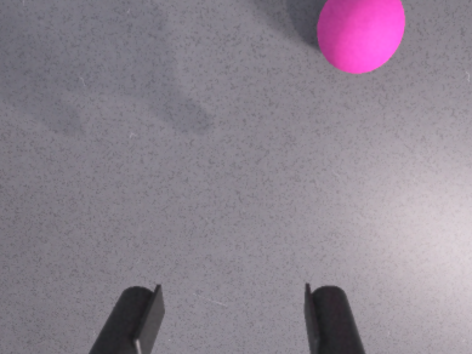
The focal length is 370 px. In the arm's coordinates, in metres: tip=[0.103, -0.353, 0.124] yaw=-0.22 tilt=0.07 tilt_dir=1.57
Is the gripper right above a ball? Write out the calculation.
Ball: at (360, 26)
Where the gripper would land: (247, 206)
Error right in the image ~ 0.047 m
Error up in the image ~ 0.086 m
Image right, in the arm's axes = (cos(yaw), sin(yaw)) = (cos(-0.22), sin(-0.22)) = (0.976, -0.218)
Image up, in the arm's axes = (-sin(yaw), cos(yaw)) = (0.218, 0.976)
Move = error right * image right + error up * image up = 0.047 * (0.976, -0.218) + 0.086 * (0.218, 0.976) = (0.065, 0.074) m
Target = tip + move = (0.103, -0.353) + (0.065, 0.074) = (0.168, -0.279) m
Distance to move = sqrt(0.065**2 + 0.074**2) = 0.098 m
Lined up (within 0.02 m)? 0.098 >= 0.02, so no
